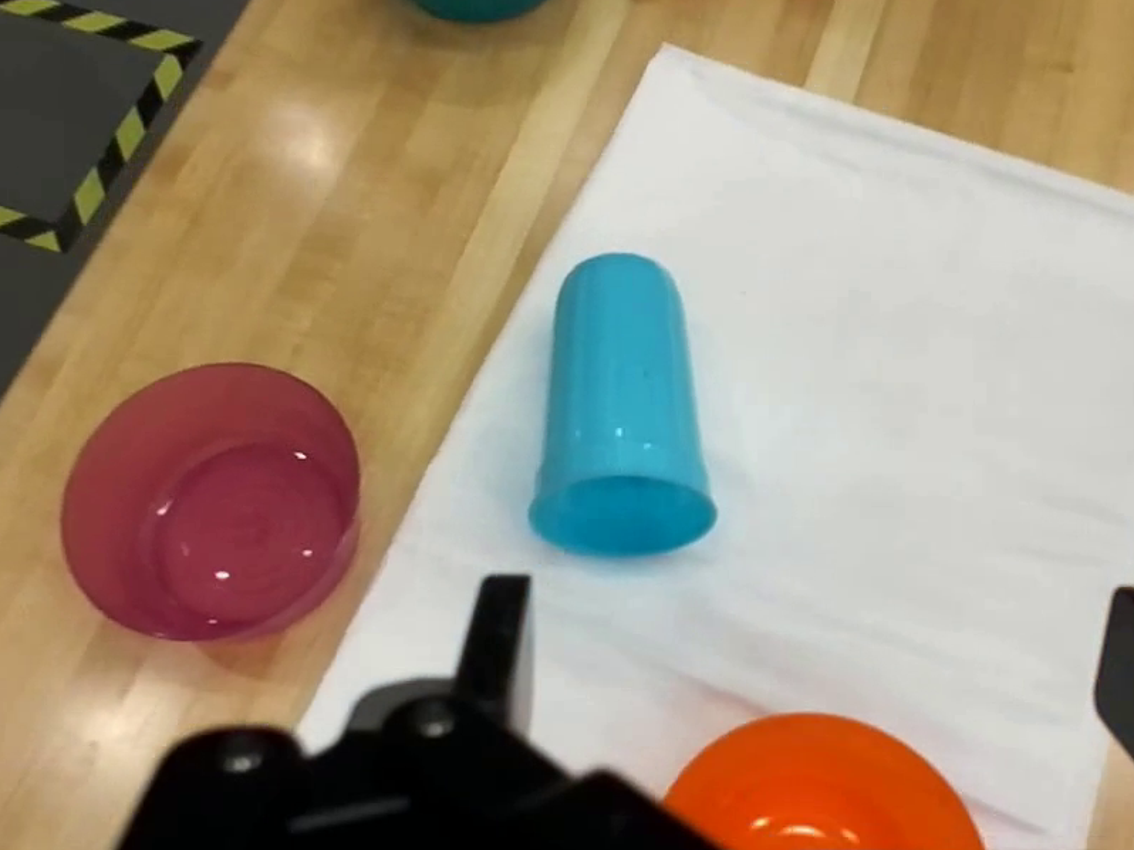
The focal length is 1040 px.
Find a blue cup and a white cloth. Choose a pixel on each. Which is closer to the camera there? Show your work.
Blue cup: pixel (625, 394), depth ≈ 41.7 cm
White cloth: pixel (947, 323), depth ≈ 49.9 cm
Compare the depths: 41.7 < 49.9
Answer: blue cup
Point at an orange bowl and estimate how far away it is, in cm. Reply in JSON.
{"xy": [826, 779], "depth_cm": 38.8}
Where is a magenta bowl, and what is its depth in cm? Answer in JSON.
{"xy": [215, 509], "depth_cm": 48.3}
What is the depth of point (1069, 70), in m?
0.56
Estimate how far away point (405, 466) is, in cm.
48.8
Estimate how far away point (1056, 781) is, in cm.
41.8
